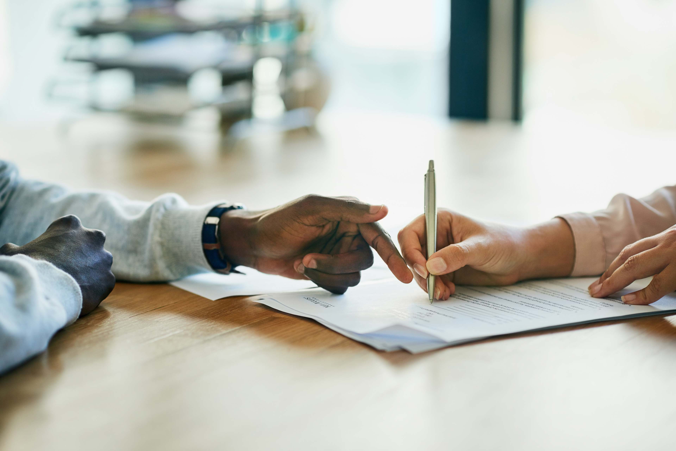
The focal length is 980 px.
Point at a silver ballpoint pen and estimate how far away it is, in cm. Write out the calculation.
Pixel: (430, 222)
Edge pixels: (430, 161), (430, 303)
Apparent span = 303 - 161 = 142 px
Physical span ≈ 12.9 cm
Distance from the camera = focal length · physical span / apparent span = 980 · 12.9 / 142 = 89.0 cm
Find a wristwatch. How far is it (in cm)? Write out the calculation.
Pixel: (215, 239)
Edge pixels: (216, 272), (217, 205)
Apparent span = √((217 - 216)² + (272 - 205)²) = 67 px
Physical span ≈ 7.0 cm
Distance from the camera = focal length · physical span / apparent span = 980 · 7.0 / 67 = 102.4 cm
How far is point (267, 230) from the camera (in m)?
0.962
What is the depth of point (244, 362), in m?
0.813
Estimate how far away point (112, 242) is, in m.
1.036
